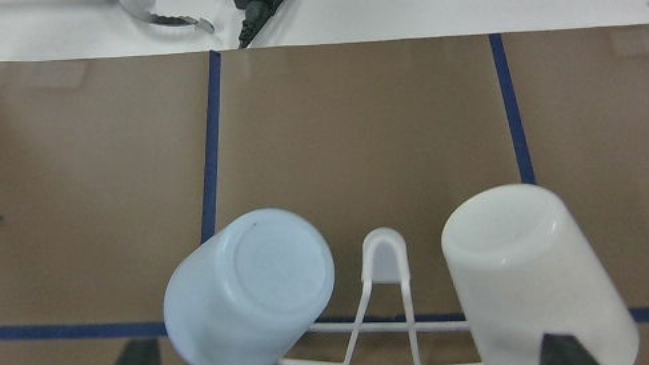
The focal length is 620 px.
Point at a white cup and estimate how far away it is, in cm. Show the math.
Position in the image: (243, 297)
Edges: (183, 358), (313, 228)
Apparent size = sqrt((313 - 183)^2 + (358 - 228)^2) = 184 px
Real size: about 9.2 cm
Distance = focal length * real size / apparent size = 620 * 9.2 / 184 = 31.0 cm
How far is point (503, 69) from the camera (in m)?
0.486
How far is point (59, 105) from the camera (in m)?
0.525
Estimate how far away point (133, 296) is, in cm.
44.6
